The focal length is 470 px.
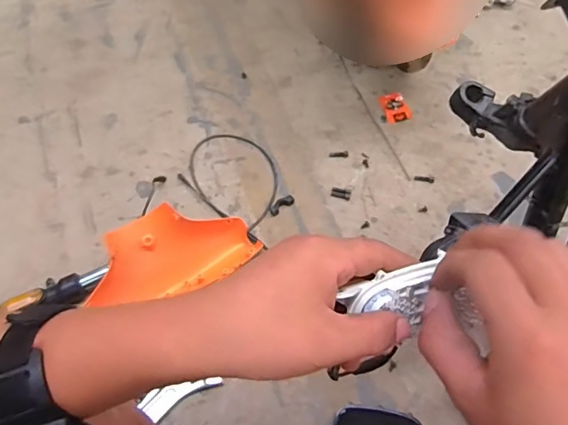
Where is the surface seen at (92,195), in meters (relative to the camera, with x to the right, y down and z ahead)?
(-0.376, -0.034, 0.925)

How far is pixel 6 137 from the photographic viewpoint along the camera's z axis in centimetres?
100.2

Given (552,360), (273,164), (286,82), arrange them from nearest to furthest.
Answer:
(552,360)
(273,164)
(286,82)

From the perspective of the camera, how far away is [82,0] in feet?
3.993

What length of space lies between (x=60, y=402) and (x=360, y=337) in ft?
0.529

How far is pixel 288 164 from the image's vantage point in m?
0.946

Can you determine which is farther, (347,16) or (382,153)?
(382,153)

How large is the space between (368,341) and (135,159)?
0.814 metres

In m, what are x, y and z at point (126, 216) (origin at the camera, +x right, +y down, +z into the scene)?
(-0.303, 0.007, 0.909)

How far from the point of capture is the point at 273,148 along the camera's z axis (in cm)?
96.5

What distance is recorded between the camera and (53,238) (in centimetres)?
87.9

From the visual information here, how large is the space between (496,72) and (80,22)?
100.6cm

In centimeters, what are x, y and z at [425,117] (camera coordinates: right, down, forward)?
(29.8, -20.0, 99.3)

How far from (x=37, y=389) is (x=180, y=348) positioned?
0.079 metres

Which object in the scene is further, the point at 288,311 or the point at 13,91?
the point at 13,91

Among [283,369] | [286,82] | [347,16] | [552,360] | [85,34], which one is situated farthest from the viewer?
[85,34]

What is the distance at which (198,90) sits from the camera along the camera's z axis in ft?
3.433

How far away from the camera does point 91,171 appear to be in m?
0.950

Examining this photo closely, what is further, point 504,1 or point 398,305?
point 504,1

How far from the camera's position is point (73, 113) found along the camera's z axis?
3.384 ft

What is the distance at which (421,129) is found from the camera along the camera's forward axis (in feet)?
3.212

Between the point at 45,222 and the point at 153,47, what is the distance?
485mm

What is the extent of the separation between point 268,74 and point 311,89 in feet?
0.350
